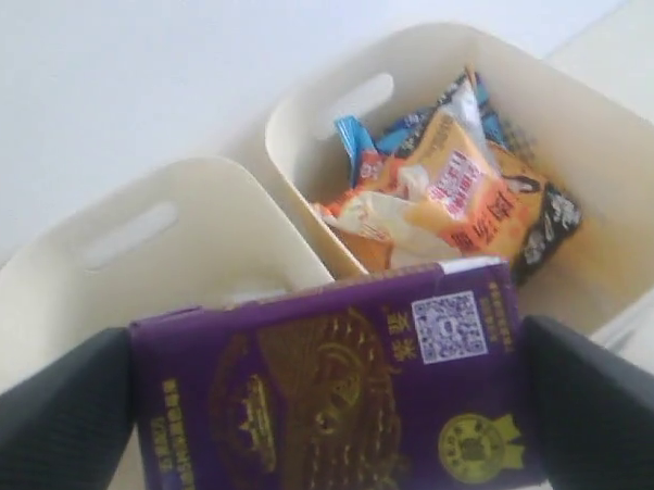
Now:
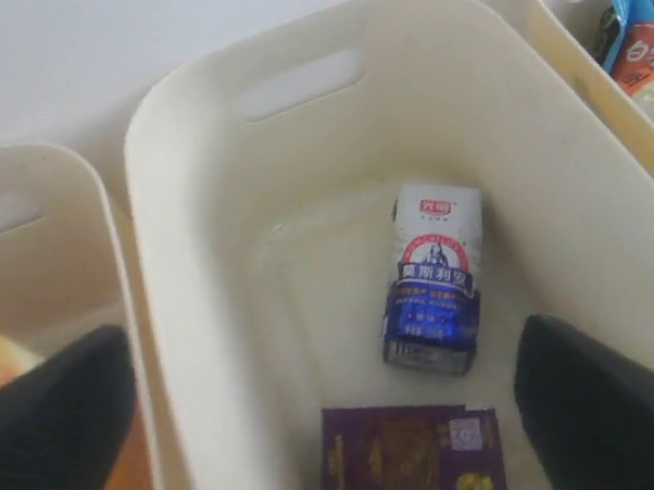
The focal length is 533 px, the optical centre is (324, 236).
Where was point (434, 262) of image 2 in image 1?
hidden
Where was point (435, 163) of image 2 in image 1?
[258, 269]
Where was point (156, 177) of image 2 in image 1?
[14, 334]
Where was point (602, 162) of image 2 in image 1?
[313, 266]
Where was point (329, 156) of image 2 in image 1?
[175, 280]
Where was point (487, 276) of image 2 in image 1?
hidden
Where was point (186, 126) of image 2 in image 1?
[38, 287]
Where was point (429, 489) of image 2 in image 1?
on the gripper
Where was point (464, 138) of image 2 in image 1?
[264, 250]
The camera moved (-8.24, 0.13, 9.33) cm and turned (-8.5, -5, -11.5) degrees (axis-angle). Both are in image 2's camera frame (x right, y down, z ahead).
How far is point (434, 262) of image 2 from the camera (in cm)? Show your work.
In image 1: hidden, so can't triangulate
Estimated depth ≈ 28.3 cm
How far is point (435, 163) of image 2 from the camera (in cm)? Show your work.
In image 1: (258, 269)
Lens distortion: small
Without the rotation = (258, 269) rotated by (8.5, 5, 11.5) degrees = (307, 181)
Disparity in x = 307 − 435 = -128 px
Pixels from centre = 307 − 324 = -17 px
Depth = (focal length × move right − pixels from centre × move ahead) / disparity = (533 × (-8.24) − (-17) × 9.33) / (-128) = (-4391.92 − (-158.61)) / (-128) = -4233.31 / (-128) = 33.1 cm
